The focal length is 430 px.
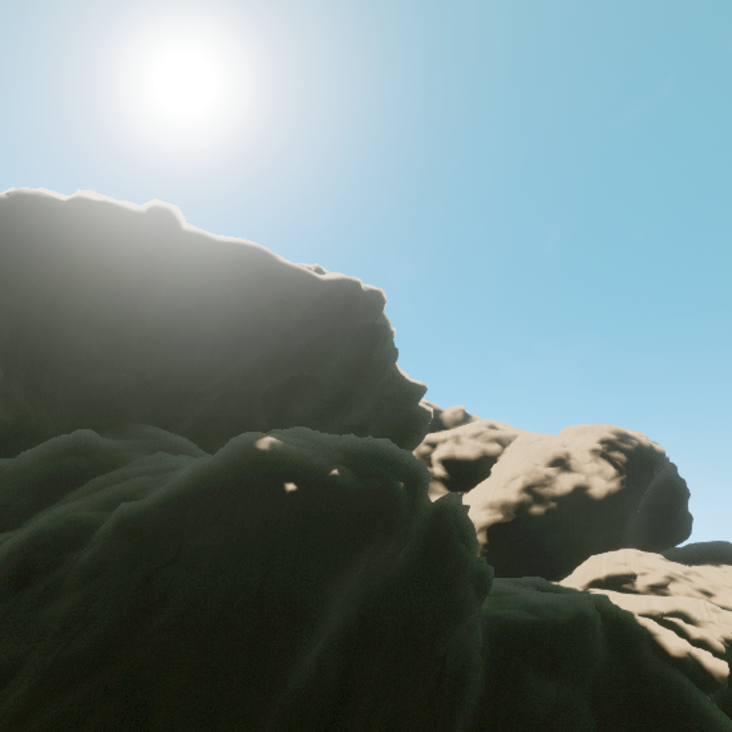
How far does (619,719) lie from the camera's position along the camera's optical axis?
17.7m

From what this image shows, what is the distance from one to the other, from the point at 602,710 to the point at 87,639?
792 inches

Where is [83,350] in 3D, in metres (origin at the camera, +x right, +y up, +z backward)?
(-18.56, 1.02, -28.72)

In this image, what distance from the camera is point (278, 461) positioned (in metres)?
13.8

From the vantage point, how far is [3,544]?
45.7 ft

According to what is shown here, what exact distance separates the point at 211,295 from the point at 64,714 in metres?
27.6

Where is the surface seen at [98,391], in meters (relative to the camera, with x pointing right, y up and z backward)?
(-16.12, -1.56, -26.38)

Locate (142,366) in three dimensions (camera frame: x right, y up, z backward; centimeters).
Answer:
(-1538, -3, -3004)

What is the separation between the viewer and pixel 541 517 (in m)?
72.2

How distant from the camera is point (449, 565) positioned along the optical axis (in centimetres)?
1535

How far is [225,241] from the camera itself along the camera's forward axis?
33871 millimetres

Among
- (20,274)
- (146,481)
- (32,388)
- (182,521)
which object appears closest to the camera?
(182,521)

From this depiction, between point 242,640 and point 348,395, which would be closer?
point 242,640

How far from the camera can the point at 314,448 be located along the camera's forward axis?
16455 mm

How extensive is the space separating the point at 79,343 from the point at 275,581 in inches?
981

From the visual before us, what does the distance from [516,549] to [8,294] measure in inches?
2951

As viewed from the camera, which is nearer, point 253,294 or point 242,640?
point 242,640

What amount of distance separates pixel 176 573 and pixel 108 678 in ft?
7.77

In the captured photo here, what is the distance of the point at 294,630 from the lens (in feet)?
37.9

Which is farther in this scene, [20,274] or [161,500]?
[20,274]

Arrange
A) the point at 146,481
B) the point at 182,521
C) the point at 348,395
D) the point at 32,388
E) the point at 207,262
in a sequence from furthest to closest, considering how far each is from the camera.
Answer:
1. the point at 348,395
2. the point at 207,262
3. the point at 32,388
4. the point at 146,481
5. the point at 182,521

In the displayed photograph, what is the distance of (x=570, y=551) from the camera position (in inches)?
2770

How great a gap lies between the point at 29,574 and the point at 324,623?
8049mm
